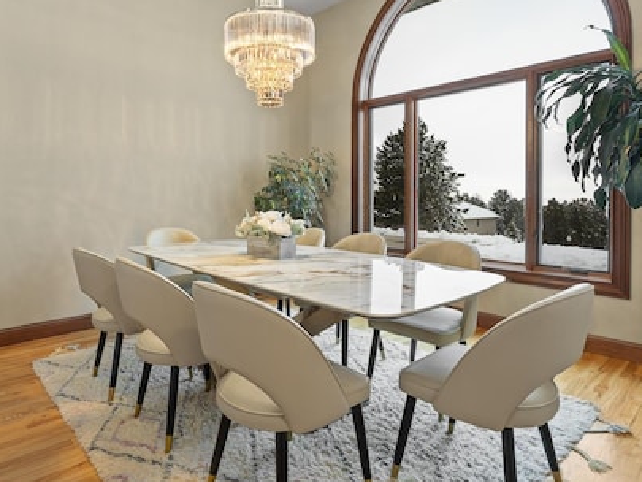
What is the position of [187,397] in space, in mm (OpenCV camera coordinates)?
(-754, 865, 2407)

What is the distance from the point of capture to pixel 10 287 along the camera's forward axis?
10.3ft

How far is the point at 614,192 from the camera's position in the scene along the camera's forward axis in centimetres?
304

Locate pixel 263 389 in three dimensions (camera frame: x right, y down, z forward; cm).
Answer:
(-18, 45, 132)

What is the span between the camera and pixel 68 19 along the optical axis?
10.6ft

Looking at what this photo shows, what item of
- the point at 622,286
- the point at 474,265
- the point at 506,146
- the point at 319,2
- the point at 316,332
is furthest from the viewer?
the point at 319,2

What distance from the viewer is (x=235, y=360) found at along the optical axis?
4.42 feet

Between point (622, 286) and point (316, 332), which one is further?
point (622, 286)

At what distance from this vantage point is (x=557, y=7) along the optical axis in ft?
10.8

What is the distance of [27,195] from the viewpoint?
124 inches

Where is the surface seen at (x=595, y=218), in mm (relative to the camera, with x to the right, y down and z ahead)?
(2025, -187, 3228)

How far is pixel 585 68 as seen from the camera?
2596 mm

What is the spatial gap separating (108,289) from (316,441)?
1244mm

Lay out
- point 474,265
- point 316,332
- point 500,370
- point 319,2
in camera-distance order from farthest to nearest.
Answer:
point 319,2 > point 474,265 > point 316,332 > point 500,370

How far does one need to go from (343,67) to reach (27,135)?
322 centimetres

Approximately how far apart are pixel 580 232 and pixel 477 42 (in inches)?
73.7

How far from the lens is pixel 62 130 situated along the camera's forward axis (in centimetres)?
329

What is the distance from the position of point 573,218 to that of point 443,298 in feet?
7.59

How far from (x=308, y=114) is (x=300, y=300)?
396cm

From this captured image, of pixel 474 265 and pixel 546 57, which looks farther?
pixel 546 57

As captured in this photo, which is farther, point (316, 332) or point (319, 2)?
point (319, 2)

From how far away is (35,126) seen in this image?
3.15 m

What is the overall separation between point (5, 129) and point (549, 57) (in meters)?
4.26
